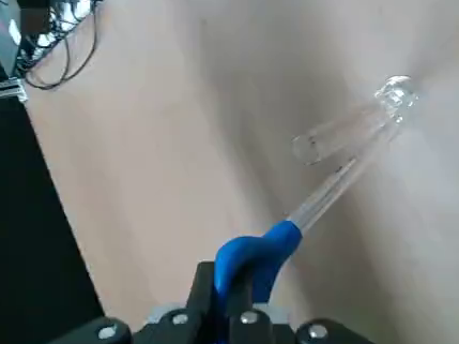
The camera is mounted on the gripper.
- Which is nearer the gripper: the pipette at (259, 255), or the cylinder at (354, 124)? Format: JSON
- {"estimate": "pipette"}
